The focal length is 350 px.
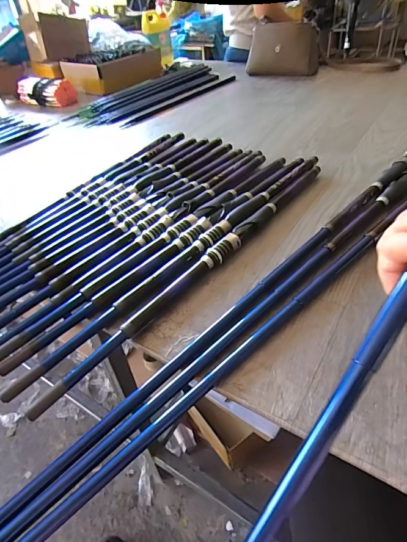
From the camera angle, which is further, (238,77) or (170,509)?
(238,77)

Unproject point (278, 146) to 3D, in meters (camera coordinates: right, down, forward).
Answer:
(0.182, -0.302, 0.837)

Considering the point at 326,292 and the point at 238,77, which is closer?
the point at 326,292

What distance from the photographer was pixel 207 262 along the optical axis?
51.1 cm

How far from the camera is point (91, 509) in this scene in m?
0.996

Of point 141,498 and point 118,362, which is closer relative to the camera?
point 118,362

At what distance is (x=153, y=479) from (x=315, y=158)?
1001 mm

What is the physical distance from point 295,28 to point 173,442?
149.5 centimetres

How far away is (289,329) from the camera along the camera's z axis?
1.406 ft

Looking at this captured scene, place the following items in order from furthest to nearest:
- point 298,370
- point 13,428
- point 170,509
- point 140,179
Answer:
point 13,428 > point 170,509 > point 140,179 > point 298,370

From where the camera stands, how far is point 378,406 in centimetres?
34.5

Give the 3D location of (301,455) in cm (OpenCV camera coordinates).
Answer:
(5.9, 11.1, 20.9)

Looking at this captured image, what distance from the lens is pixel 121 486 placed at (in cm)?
104.6

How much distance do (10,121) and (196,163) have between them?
82.0cm

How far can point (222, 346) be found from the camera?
413 mm

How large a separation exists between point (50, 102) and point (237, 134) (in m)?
0.853

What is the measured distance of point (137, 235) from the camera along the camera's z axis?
58.1 centimetres

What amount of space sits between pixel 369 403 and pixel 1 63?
1874mm

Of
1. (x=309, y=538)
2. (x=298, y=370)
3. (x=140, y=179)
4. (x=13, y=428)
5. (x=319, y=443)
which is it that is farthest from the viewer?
(x=13, y=428)

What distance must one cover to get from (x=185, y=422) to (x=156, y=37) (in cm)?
161.4

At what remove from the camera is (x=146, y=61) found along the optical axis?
1473 millimetres

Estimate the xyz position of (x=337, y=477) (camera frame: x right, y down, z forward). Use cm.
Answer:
(16.7, 25.9, 43.4)

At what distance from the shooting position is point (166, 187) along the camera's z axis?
701 mm
